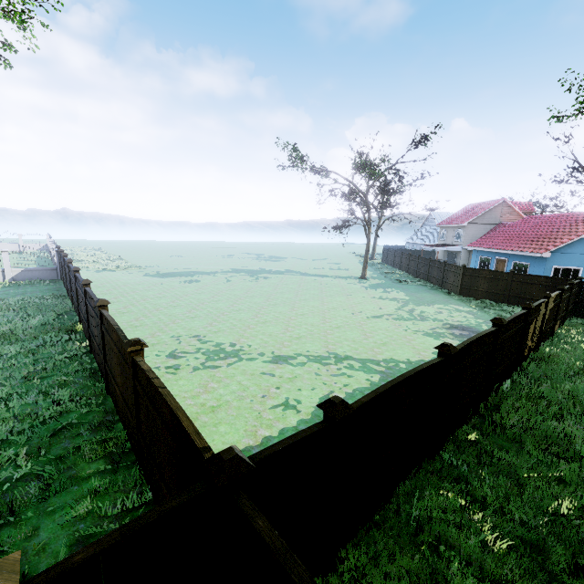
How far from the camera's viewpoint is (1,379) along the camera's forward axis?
8266 mm

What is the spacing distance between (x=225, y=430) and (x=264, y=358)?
12.8 ft

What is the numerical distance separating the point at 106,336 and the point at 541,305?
14218 mm

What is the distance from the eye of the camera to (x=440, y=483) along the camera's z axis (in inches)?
205

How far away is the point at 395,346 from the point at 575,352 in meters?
7.62

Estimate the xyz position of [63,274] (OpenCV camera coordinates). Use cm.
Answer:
(-1529, -119, 1953)

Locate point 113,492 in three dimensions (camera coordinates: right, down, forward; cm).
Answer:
(-303, 340, 495)

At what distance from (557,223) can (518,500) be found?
90.2ft

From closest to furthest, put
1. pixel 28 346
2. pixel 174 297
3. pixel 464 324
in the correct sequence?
pixel 28 346 → pixel 464 324 → pixel 174 297

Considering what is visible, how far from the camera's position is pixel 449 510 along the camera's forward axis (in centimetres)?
475

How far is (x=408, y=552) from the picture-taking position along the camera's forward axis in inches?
165

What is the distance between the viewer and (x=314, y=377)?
920 cm

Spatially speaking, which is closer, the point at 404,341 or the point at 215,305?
the point at 404,341

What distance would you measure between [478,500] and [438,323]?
11716mm

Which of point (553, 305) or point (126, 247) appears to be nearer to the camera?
point (553, 305)

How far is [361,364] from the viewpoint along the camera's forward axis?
33.6 feet

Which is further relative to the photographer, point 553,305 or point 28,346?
point 553,305

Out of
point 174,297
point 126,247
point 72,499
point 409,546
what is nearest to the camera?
point 409,546

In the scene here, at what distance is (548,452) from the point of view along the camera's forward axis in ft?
20.9

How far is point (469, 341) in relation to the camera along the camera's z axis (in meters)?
6.05

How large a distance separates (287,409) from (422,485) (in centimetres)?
338

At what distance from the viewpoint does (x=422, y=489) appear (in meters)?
5.15

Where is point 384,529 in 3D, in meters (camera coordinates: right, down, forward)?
(1.41, 3.63, 4.45)
